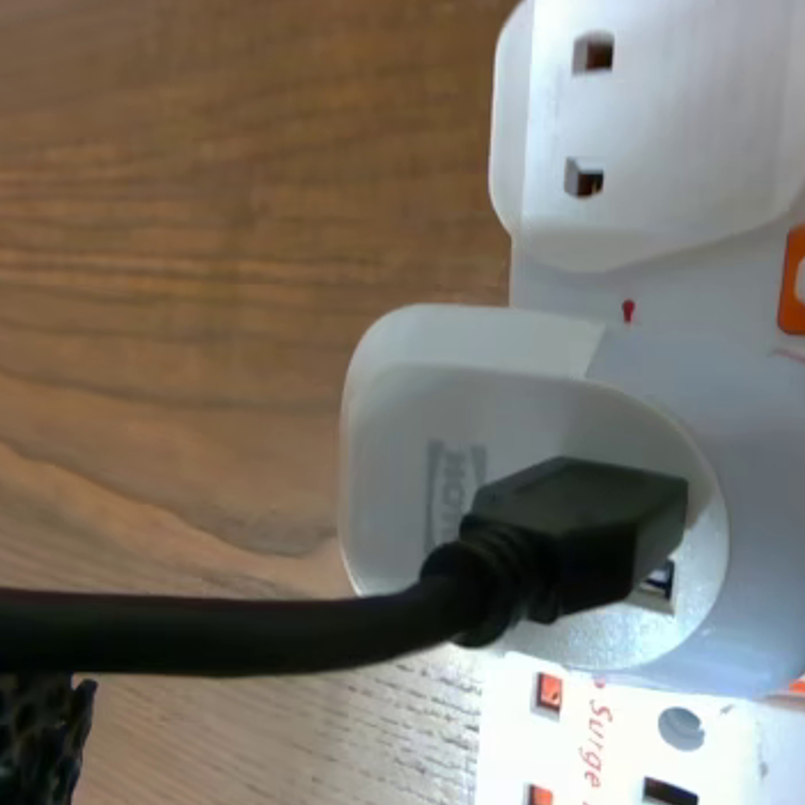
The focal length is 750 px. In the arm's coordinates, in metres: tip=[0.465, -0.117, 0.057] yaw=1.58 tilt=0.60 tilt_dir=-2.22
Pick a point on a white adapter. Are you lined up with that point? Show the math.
White adapter: pixel (491, 391)
Where the gripper would land, going straight down: (573, 547)
Gap right in the image ≈ 0.007 m, ignoring height (the point only appears left of the landing spot because of the viewpoint)
Gap up in the image ≈ 0.037 m
Image right, in the arm's axes = (cos(yaw), sin(yaw)) = (cos(1.58), sin(1.58)) = (-0.009, 1.000)
Image up, in the arm's axes = (-sin(yaw), cos(yaw)) = (-1.000, -0.009)
Move = gap right · image right + gap up · image up = 0.007 · (-0.009, 1.000) + 0.037 · (-1.000, -0.009) = (-0.037, 0.007) m
Goal = tip + move = (0.465, -0.117) + (-0.037, 0.007) = (0.428, -0.110) m
Distance to move = √((-0.037)² + 0.007²) = 0.038 m
Lined up (within 0.02 m)? 0.038 ≥ 0.02, so no
